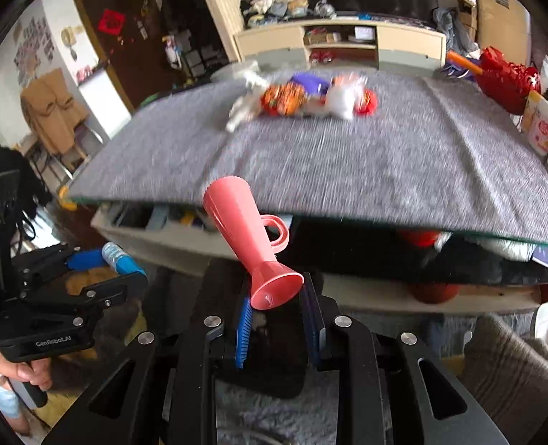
| farther of the pink horn at (248, 238) and the point at (395, 344) | The pink horn at (248, 238). |
| farther of the point at (145, 129) and the point at (354, 353) | The point at (145, 129). |
| farther of the point at (375, 274) and the point at (275, 40) | The point at (275, 40). |
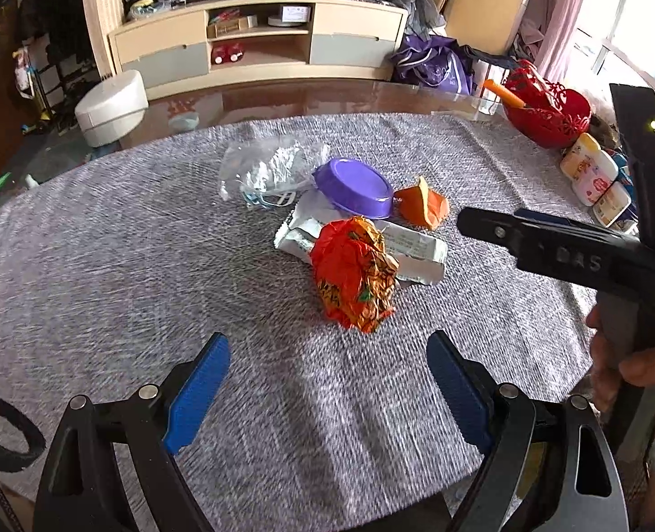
| farther of the silver foil packet at (415, 247) and the crumpled orange-red wrapper at (354, 272) | The silver foil packet. |
| farther of the point at (281, 29) and the grey cloth at (104, 263) | The point at (281, 29). |
| farther of the purple plastic lid at (354, 188) and the point at (357, 53) | The point at (357, 53). |
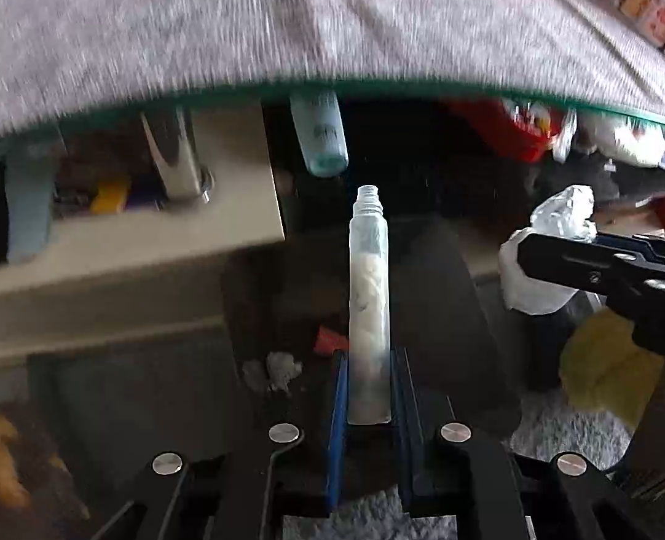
| farther of the cream shelf at (125, 239) and the plastic bag at (561, 214) | The cream shelf. |
| farther of the grey-covered table at (186, 30) and the point at (107, 519) | The grey-covered table at (186, 30). |
| farther of the dark bin at (432, 313) and the point at (381, 77) | The dark bin at (432, 313). |
